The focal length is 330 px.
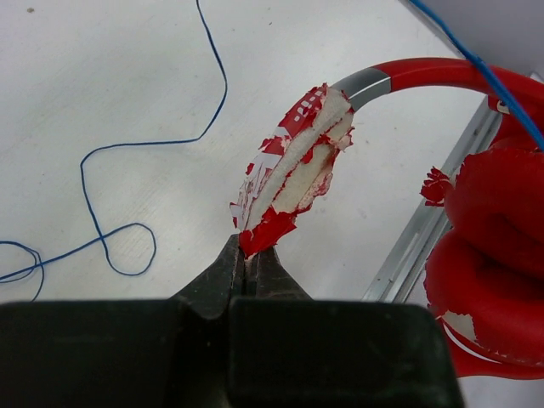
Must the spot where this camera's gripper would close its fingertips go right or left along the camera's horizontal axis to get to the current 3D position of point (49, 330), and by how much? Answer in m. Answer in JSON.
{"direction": "left", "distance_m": 0.016}

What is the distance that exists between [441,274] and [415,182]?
0.297 meters

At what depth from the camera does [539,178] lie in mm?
123

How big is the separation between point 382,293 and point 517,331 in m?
0.258

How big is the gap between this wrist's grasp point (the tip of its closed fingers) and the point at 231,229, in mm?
214

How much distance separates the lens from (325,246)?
38.7cm

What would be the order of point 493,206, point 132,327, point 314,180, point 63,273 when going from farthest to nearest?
point 63,273
point 493,206
point 314,180
point 132,327

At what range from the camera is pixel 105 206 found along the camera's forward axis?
33.1cm

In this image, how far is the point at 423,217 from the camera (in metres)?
0.432

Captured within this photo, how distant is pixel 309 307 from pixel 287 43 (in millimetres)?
451

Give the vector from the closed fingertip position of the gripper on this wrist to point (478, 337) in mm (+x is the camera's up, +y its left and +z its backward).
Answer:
(-43, -103, -3)

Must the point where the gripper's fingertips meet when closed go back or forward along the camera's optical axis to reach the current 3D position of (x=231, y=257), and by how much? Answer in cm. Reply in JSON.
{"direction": "back", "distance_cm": 3.5}

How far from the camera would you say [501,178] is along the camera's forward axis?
0.131 meters

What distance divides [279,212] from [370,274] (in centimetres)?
31.3

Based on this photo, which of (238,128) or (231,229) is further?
(238,128)

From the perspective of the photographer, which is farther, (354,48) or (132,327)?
(354,48)

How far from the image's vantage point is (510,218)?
138mm

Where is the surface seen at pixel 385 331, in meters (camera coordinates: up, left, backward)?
(-0.012, -0.012, -0.032)

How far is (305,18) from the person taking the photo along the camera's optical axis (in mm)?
442

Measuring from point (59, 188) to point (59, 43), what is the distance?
6.18 inches

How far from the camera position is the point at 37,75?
33.6cm

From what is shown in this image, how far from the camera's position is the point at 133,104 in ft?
1.174

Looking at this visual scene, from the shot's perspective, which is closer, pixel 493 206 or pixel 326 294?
pixel 493 206

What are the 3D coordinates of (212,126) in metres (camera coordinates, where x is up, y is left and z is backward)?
(0.092, 0.060, -0.378)

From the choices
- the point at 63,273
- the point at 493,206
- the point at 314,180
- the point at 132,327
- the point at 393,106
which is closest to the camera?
the point at 132,327

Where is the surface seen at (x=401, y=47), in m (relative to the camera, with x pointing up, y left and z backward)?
(0.232, -0.197, -0.479)

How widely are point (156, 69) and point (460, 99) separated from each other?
1.405 ft
